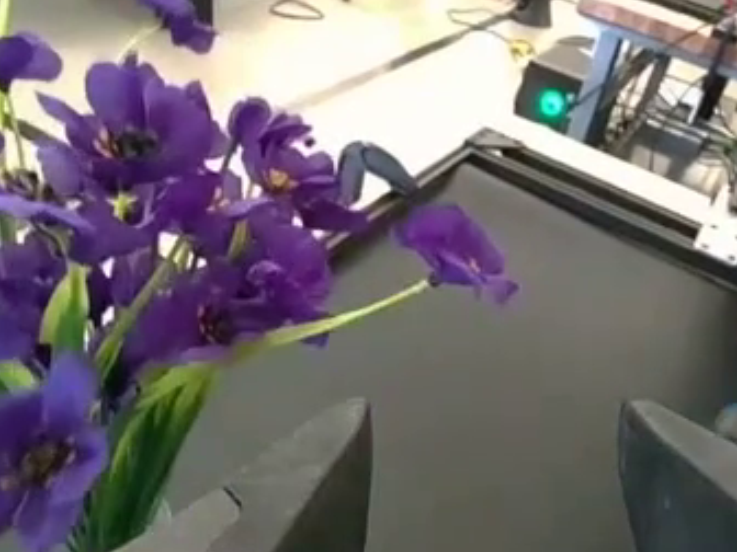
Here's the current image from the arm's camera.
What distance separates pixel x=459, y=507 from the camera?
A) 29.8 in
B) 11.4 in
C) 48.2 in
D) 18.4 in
D
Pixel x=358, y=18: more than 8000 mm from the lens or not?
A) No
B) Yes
A
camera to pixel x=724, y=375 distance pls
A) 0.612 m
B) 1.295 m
A
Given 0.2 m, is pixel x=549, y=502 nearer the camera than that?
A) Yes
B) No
B
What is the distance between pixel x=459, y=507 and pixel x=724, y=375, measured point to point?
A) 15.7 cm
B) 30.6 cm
B
